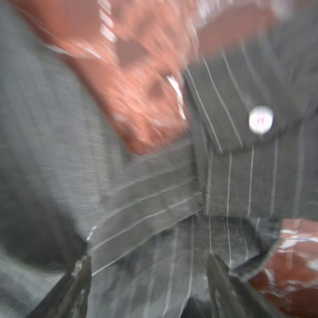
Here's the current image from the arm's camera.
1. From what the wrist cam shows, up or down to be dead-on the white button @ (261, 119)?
Up.
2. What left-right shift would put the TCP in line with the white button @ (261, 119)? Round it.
Right 7 cm.
